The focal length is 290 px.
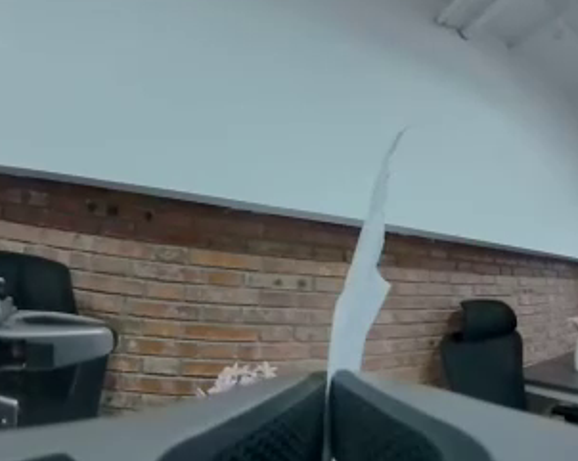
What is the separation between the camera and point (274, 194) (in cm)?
90.2

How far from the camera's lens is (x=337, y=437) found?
3.87 inches

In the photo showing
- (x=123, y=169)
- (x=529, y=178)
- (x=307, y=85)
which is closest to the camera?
(x=123, y=169)

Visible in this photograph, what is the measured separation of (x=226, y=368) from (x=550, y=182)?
2179mm

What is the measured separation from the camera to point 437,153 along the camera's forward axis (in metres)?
1.156

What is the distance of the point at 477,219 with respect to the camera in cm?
115.8

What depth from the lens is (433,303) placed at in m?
1.157

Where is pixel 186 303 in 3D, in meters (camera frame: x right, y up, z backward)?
(-0.328, -0.229, -0.896)

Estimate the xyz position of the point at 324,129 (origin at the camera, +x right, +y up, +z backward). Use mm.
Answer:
(123, 367, -1002)

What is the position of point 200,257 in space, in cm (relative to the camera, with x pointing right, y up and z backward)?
(-29.2, -8.7, -93.8)

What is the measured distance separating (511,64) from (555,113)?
65.4cm

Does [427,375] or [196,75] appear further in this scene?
[427,375]

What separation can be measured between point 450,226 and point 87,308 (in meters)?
1.361

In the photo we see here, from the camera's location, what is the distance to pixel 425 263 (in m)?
1.187

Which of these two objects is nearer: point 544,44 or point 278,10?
point 278,10

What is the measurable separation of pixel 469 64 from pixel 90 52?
75.84 inches

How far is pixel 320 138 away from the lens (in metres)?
0.989

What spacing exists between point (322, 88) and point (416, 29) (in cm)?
86.1

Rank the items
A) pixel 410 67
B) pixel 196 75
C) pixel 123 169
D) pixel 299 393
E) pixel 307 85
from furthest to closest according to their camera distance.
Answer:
pixel 410 67 → pixel 307 85 → pixel 196 75 → pixel 123 169 → pixel 299 393

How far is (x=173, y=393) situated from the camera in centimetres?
82.2

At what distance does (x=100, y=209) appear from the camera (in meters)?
0.878

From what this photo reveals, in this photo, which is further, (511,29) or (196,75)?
(511,29)

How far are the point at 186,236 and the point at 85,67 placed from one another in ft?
2.168
